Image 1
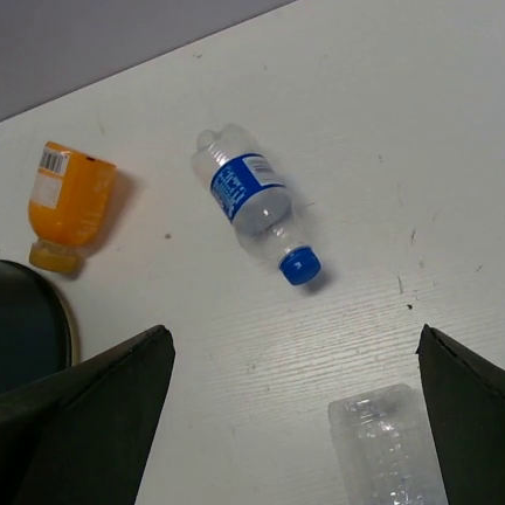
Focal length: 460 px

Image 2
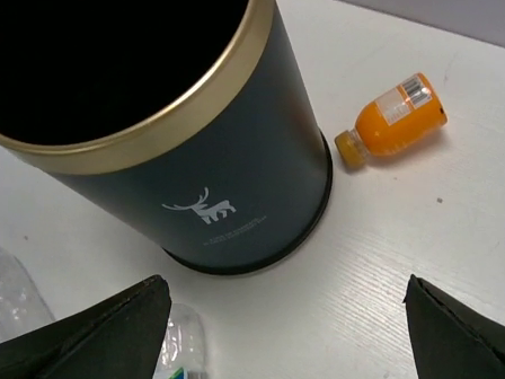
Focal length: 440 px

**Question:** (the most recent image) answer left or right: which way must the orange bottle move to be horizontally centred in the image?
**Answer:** Left

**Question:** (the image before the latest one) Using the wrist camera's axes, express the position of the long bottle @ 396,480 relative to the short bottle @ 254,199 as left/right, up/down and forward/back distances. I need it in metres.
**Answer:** Right by 0.110 m, down by 0.214 m, back by 0.027 m

